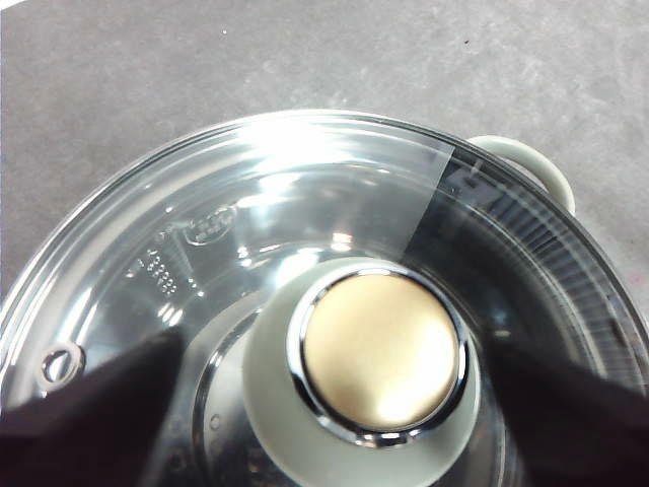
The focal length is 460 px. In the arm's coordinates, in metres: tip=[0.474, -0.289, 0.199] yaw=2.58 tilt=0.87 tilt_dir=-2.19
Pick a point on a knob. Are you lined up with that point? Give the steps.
Knob: pixel (370, 370)
Going straight down, the gripper lands at: (331, 337)
Gap right in the picture: about 0.009 m
Gap up in the picture: about -0.013 m
Picture right, in the arm's axes = (cos(yaw), sin(yaw)) = (cos(2.58), sin(2.58)) = (-0.846, 0.533)
Picture up, in the arm's axes = (-sin(yaw), cos(yaw)) = (-0.533, -0.846)
Move = gap right * picture right + gap up * picture up = 0.009 * (-0.846, 0.533) + (-0.013) * (-0.533, -0.846) = (-0.001, 0.016) m
Target = tip + move = (0.474, -0.289) + (-0.001, 0.016) = (0.473, -0.273) m
Length of the move = sqrt((-0.001)^2 + 0.016^2) = 0.016 m
Lined up (within 0.02 m)? 0.016 < 0.02, so yes
